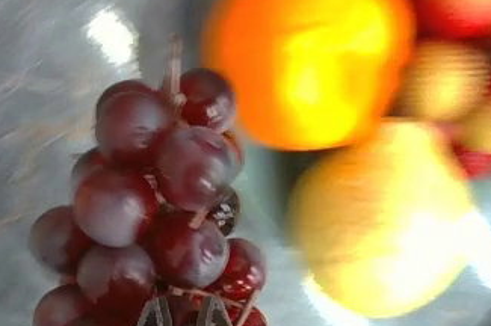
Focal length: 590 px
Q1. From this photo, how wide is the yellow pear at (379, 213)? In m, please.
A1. My estimate is 0.077 m.

